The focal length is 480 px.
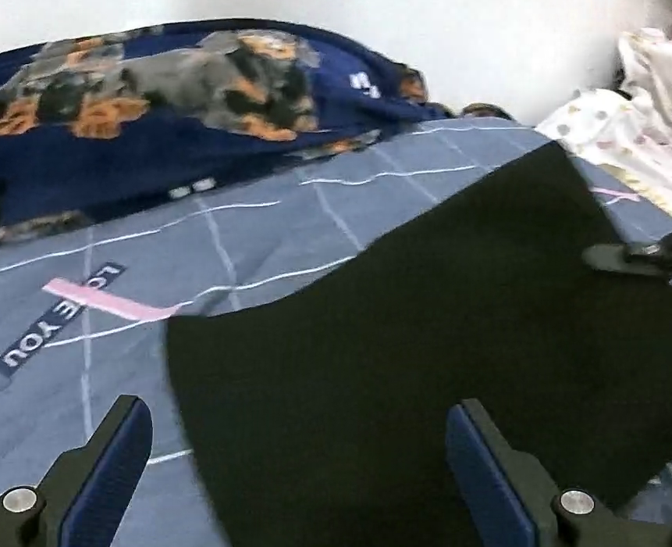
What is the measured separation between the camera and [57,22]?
0.475 metres

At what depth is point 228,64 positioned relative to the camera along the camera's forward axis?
0.492 metres

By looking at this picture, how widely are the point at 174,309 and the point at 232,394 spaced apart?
10.0cm

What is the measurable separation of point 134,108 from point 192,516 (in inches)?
15.43

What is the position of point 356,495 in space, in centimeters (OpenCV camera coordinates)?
(1.2, 11.8, 23.5)

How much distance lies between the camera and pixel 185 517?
0.747 feet

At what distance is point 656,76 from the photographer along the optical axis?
2.961 ft

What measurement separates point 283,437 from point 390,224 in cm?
26.9

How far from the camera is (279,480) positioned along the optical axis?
244 mm

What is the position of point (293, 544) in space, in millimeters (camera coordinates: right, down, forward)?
(-19, 138, 216)

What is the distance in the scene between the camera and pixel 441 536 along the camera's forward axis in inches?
8.47

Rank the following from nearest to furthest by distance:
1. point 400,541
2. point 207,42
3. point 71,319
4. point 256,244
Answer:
1. point 400,541
2. point 71,319
3. point 256,244
4. point 207,42

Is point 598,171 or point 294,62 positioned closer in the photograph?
point 294,62

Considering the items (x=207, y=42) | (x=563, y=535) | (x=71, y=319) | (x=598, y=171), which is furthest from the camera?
(x=598, y=171)

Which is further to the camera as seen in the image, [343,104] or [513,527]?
[343,104]

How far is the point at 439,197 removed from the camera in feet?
1.740

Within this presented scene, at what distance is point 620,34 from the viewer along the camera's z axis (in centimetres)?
99.3

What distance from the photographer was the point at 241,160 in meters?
0.506

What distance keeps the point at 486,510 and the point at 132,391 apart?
0.266m

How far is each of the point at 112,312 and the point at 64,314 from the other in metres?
0.043

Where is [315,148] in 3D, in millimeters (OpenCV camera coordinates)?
(-23, -151, 564)

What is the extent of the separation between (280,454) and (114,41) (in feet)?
1.712

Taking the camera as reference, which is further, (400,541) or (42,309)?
(42,309)
